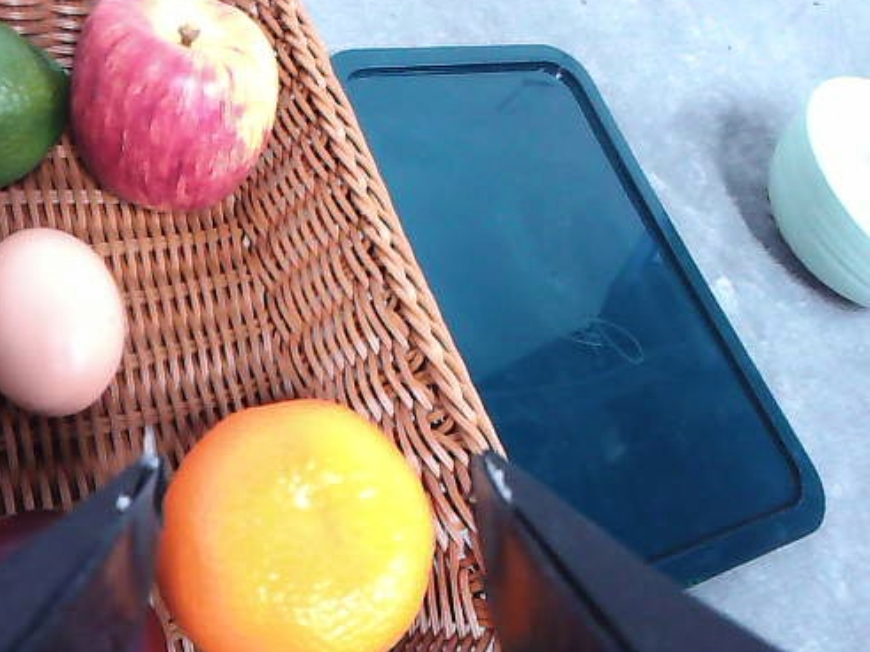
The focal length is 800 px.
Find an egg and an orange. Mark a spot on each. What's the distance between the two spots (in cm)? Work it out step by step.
Egg: pixel (45, 310), depth ≈ 23.5 cm
Orange: pixel (296, 551), depth ≈ 20.6 cm
Gap in the image plane ≈ 9.6 cm
Depth gap = 23.5 - 20.6 = 2.9 cm
Straight-line distance = √(gap in the image plane² + depth gap²) = √(9.6² + 2.9²) = 10.0 cm
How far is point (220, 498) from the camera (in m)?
0.211
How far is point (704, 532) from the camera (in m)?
0.332
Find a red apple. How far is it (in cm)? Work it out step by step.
Location: (174, 80)
Edges: (74, 82), (273, 116)
Size in the image = √((273 - 74)² + (116 - 82)²) = 202 px
Actual size ≈ 6.7 cm
Depth = focal length · actual size / size in the image = 800 · 6.7 / 202 = 26.5 cm
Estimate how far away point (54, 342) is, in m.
0.233
